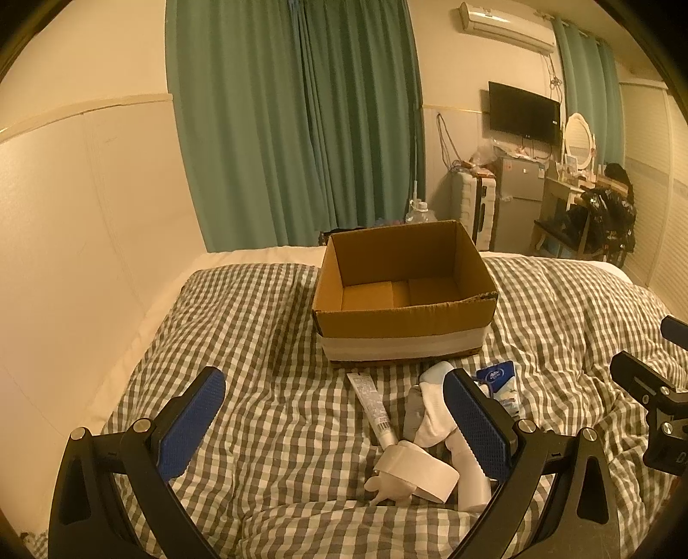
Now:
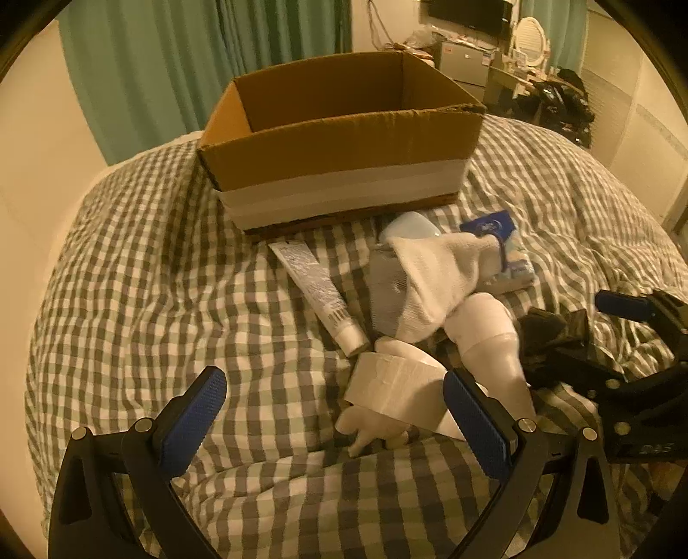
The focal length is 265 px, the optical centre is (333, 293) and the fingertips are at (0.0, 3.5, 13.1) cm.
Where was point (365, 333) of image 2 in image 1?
[397, 438]
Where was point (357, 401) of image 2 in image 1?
[380, 468]
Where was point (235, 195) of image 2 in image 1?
[330, 340]
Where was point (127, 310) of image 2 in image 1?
[234, 391]
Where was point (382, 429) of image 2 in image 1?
[393, 492]
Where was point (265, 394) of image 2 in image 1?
[328, 463]
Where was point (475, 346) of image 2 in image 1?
[459, 453]
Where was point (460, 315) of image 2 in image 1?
[456, 434]
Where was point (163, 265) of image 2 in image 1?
[268, 369]
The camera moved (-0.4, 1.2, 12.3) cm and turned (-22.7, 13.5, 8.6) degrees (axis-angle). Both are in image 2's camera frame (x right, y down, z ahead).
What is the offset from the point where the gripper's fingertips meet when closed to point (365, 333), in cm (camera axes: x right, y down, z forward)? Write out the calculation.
In image 1: (397, 438)
Lens distortion: too large to triangulate
Depth ≈ 18.2 cm
Right of the camera = (x - centre x) × depth / focal length = (365 - 333) × 18.2 / 265 = 2.2 cm
Down from the camera = (y - centre y) × depth / focal length = (333 - 293) × 18.2 / 265 = 2.7 cm
From the fingertips = (right, down, depth) - fingertips = (2.2, 2.7, 18.2) - (0.0, 3.5, 13.1) = (2.2, -0.8, 5.1) cm
Between the fingers? no
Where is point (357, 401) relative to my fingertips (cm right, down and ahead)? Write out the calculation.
In image 1: (380, 468)
Lens distortion: too large to triangulate
Depth ≈ 11.6 cm
Right of the camera ≈ 1.1 cm
Down from the camera ≈ 5.0 cm
From the fingertips = (right, down, depth) - fingertips = (1.1, 5.0, 11.6) - (0.0, 3.5, 13.1) = (1.1, 1.5, -1.5) cm
Between the fingers? maybe
